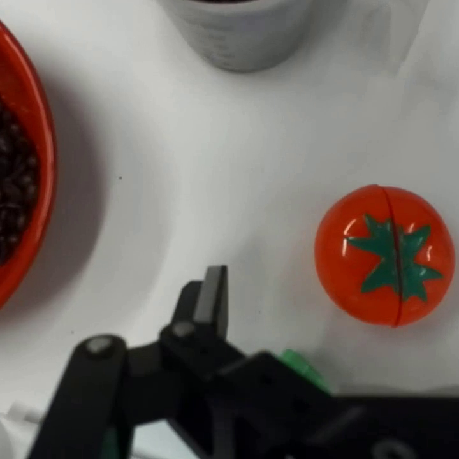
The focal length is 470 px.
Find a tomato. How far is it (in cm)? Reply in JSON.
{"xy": [382, 250], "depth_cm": 18.4}
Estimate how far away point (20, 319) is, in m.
0.241
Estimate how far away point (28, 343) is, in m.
0.241
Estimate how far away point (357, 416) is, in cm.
8.0
